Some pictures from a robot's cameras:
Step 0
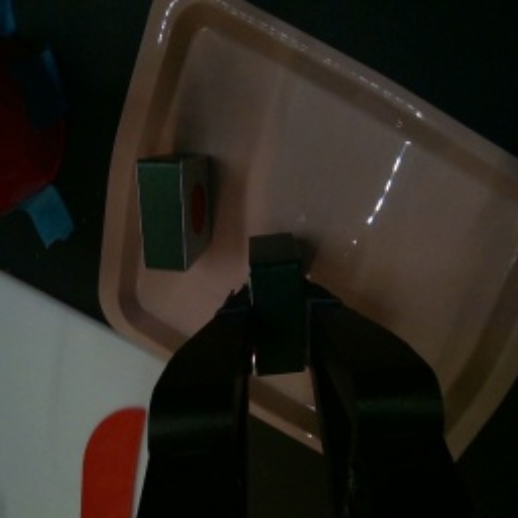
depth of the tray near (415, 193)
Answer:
0.144 metres
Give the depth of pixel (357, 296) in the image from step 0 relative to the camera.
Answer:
0.159 metres
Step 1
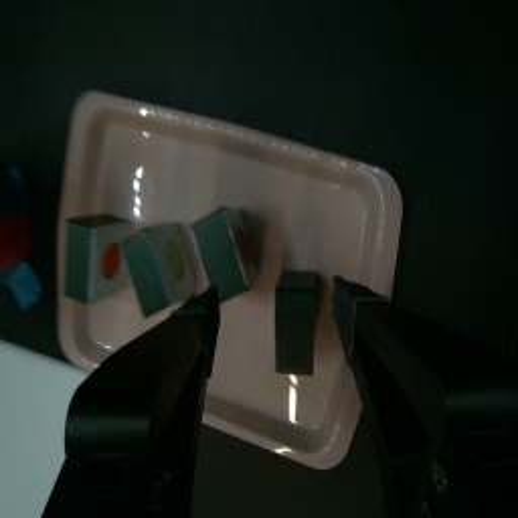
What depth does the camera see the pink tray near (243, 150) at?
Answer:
0.220 metres
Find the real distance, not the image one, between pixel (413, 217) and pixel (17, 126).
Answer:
0.330 metres
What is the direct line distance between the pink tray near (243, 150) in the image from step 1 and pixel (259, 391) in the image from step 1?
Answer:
0.132 metres
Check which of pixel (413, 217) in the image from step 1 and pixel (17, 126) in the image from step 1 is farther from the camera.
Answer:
pixel (17, 126) in the image from step 1
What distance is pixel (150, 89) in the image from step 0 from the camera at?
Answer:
0.136 metres
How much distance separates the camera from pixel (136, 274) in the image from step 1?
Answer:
0.215 metres
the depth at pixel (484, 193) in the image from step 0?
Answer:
0.140 metres
